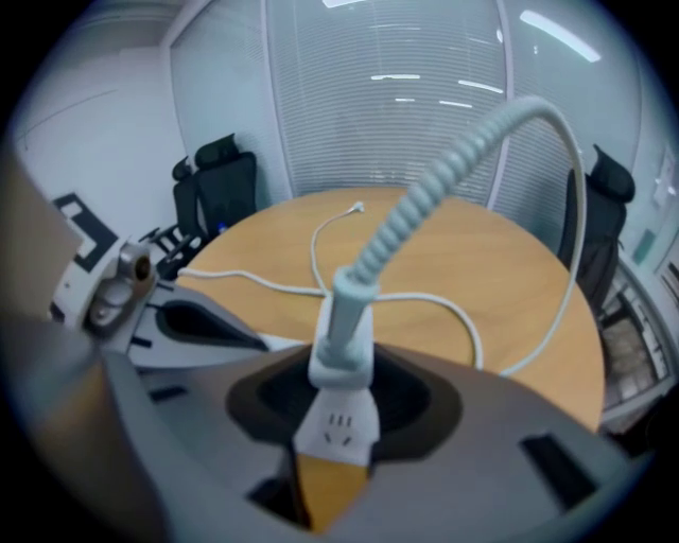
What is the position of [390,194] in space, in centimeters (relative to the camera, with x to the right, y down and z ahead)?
(19.3, -29.5, 59.9)

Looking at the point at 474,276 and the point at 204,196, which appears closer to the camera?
the point at 474,276

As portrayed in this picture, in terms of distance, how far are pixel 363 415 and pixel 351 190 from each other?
0.753 meters

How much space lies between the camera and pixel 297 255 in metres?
0.302

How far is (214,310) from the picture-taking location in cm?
10.9

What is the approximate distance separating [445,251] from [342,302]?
290 millimetres

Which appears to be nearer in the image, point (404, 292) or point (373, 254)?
point (373, 254)

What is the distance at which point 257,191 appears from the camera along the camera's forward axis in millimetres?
976

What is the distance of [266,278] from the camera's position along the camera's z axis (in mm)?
257

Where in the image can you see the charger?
[342, 350]

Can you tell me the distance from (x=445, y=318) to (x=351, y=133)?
0.808 metres

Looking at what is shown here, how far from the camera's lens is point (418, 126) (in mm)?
499

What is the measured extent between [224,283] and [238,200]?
879 mm

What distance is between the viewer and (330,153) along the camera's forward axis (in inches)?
27.30

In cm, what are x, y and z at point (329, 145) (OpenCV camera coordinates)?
(-6.7, -59.6, 66.9)

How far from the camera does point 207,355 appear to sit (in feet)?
0.256

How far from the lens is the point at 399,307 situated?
0.195 m

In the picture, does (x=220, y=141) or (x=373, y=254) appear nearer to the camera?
(x=373, y=254)
